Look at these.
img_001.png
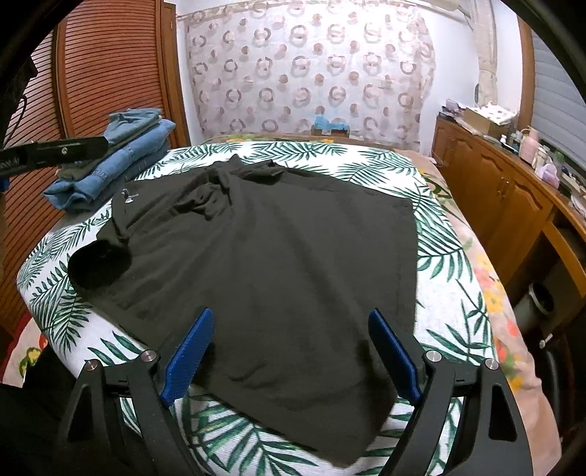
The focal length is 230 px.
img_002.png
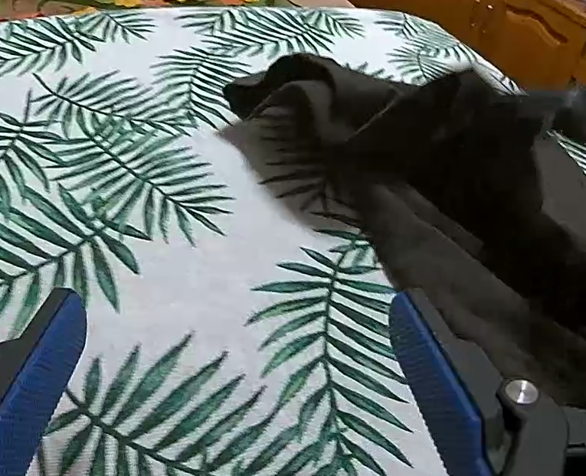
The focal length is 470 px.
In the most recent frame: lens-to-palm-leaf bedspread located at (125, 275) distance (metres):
0.18
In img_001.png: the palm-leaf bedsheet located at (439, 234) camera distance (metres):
0.20
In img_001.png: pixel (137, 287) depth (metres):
0.16
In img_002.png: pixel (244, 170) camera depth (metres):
0.23
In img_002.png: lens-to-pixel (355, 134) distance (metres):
0.22
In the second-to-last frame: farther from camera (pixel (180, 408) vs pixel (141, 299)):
pixel (141, 299)
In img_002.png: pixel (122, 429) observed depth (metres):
0.14
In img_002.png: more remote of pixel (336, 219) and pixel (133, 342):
pixel (336, 219)
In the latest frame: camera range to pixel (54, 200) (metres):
0.19
